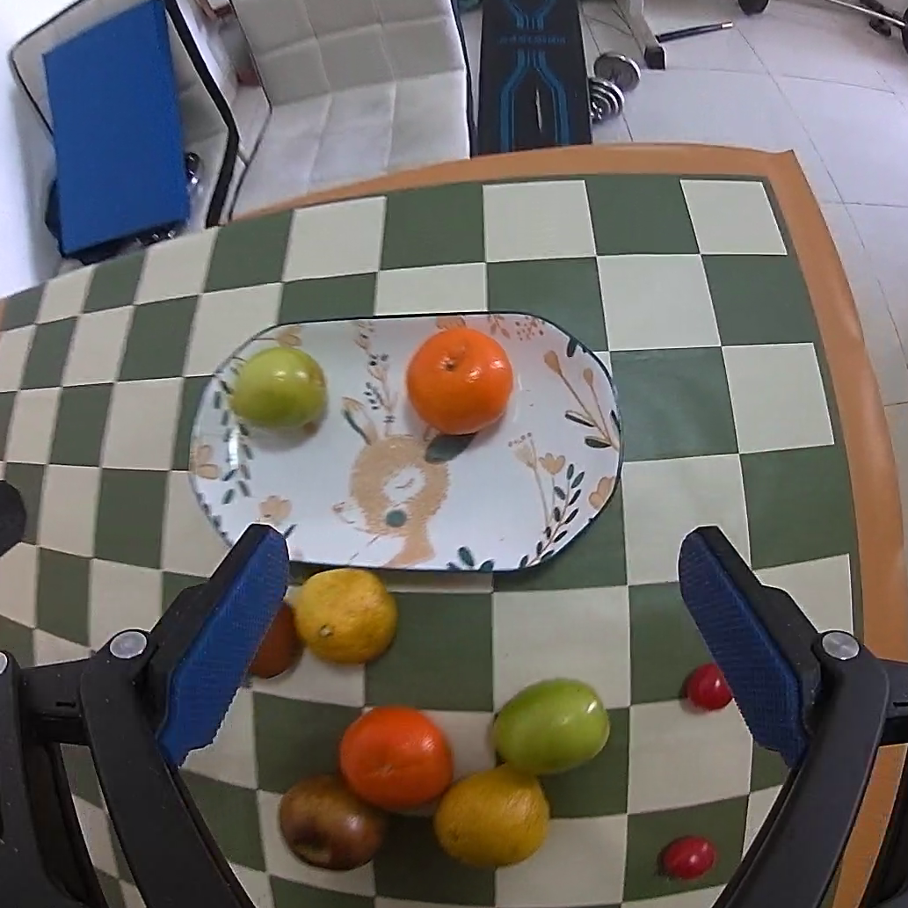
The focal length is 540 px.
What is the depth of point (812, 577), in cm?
28.2
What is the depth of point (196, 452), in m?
0.329
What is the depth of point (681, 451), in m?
0.323
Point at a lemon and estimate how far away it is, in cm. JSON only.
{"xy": [345, 614], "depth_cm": 26.1}
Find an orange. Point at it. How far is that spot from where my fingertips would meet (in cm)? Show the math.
Where the fingertips would meet: pixel (484, 532), depth ≈ 12.9 cm
Orange: pixel (460, 381), depth ≈ 29.7 cm
Forward = object depth - fingertip depth = 29.7 - 12.9 = 16.8 cm
Right of the fingertips ≈ -1.2 cm
Down from the fingertips ≈ -3.7 cm
Total distance = √(forward² + right² + down²) = √(16.8² + (-1.2)² + (-3.7)²) = 17.2 cm
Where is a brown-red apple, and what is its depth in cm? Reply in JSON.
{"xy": [330, 821], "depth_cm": 21.6}
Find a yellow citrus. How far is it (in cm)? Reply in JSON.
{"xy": [490, 816], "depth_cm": 21.3}
